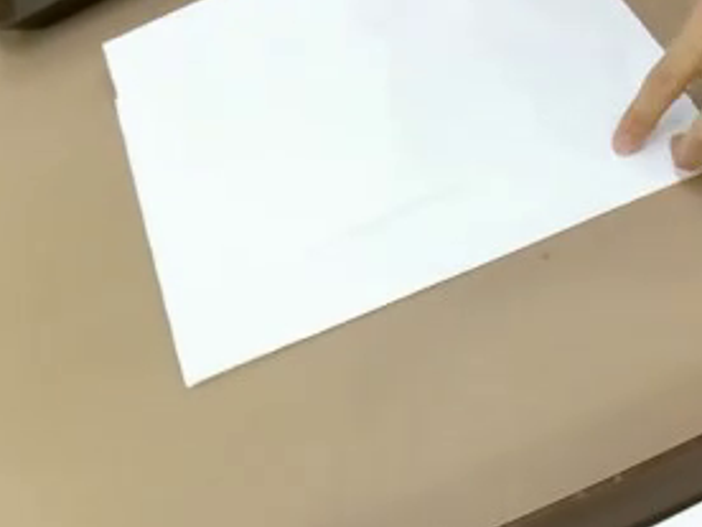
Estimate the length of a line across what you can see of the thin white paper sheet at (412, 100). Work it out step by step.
True span ≈ 30.0 cm
Opposite edges: (146, 215), (627, 9)
Span in the image = √((627 − 146)² + (215 − 9)²) = 523 px
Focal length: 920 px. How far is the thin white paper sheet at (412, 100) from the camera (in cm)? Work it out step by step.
Depth = focal length × true span ÷ span in the image = 920 × 30.0 ÷ 523 = 52.8 cm
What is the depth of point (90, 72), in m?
0.58
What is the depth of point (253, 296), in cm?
46.6
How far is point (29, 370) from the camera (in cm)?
47.9
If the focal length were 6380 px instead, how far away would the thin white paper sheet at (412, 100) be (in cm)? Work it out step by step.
Depth = focal length × true span ÷ span in the image = 6380 × 30.0 ÷ 523 = 366.0 cm
